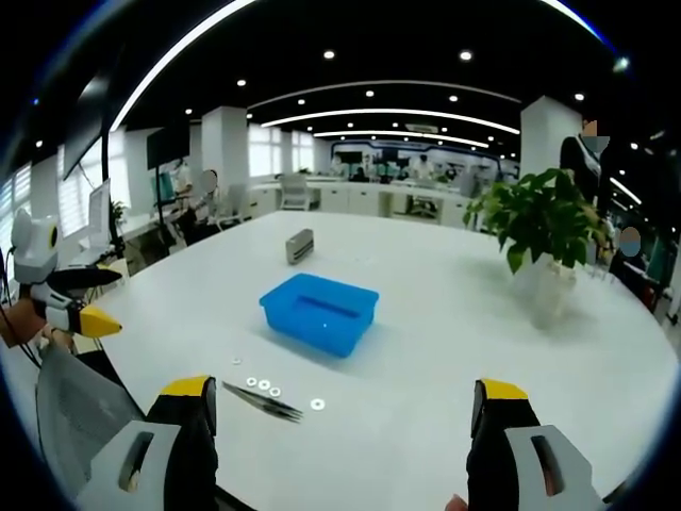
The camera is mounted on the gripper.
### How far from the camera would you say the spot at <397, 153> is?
It's roughly 5029 millimetres from the lens.

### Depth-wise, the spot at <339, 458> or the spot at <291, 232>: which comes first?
Pretty sure it's the spot at <339, 458>.

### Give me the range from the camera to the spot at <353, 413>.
That's 229 millimetres.

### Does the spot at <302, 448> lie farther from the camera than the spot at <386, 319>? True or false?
False.

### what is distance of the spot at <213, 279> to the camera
Approximately 517 millimetres.

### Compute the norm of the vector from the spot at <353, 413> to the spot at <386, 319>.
My estimate is 194 millimetres.

